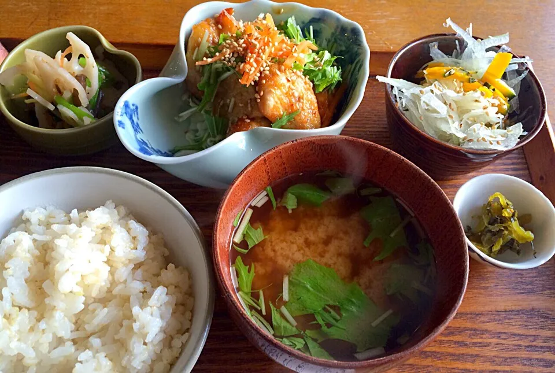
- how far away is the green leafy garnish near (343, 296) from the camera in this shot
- 28.8 cm
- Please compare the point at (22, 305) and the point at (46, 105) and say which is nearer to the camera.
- The point at (22, 305)
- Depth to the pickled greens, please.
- 30.9 cm
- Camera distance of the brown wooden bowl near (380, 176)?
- 30.3 cm
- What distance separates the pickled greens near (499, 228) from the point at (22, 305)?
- 23.2 cm
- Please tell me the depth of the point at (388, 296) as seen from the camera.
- 29.1 cm
